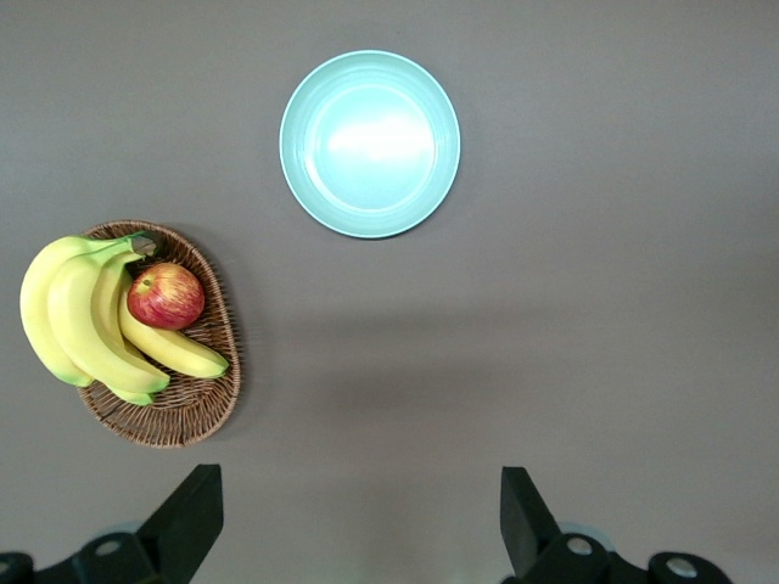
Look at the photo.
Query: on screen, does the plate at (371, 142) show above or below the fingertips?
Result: above
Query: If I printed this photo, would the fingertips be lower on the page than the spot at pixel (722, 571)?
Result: no
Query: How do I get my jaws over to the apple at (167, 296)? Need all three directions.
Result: left: 23.7 centimetres, up: 3.3 centimetres, forward: 35.1 centimetres
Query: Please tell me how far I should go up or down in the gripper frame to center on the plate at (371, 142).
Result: up: 20.2 centimetres
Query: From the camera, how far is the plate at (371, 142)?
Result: ~52.8 centimetres
